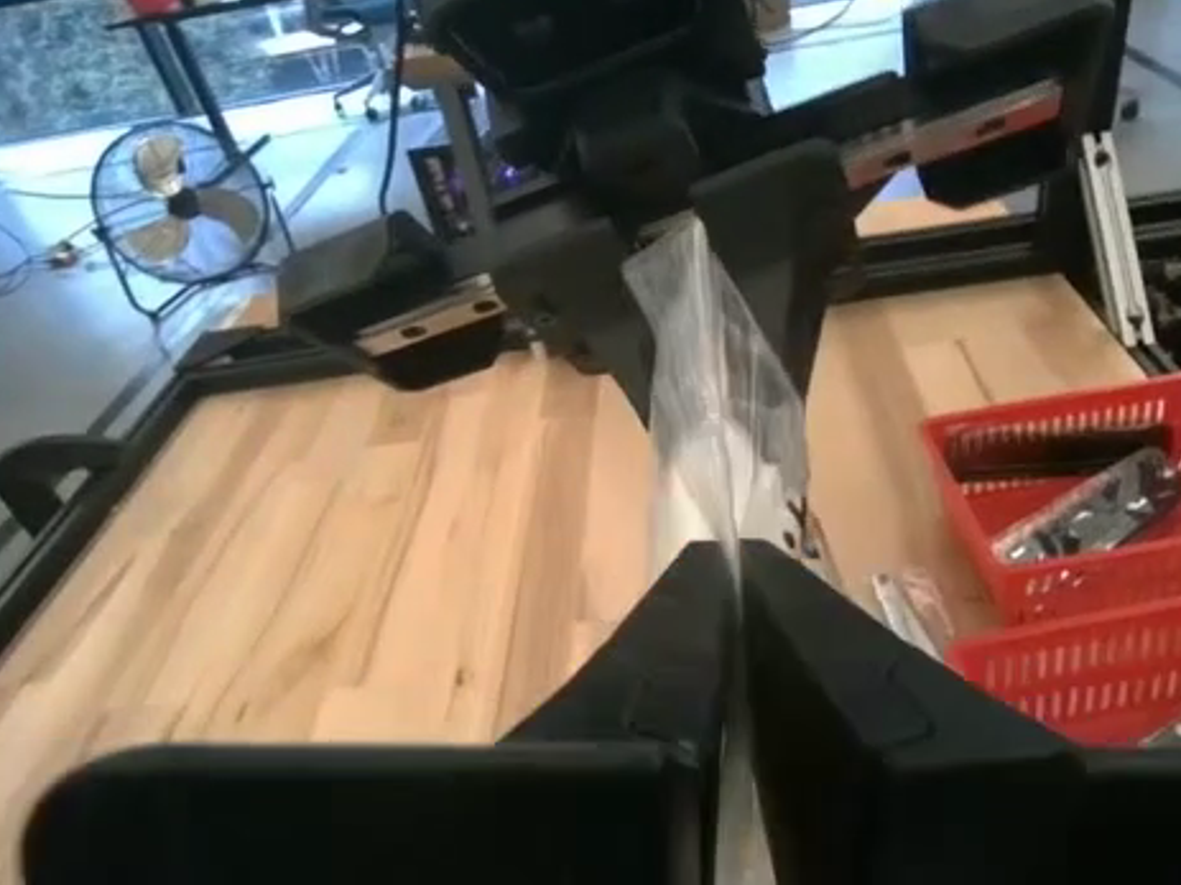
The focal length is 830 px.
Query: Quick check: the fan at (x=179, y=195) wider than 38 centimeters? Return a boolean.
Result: true
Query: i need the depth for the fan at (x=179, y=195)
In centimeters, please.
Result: 303.0 centimeters
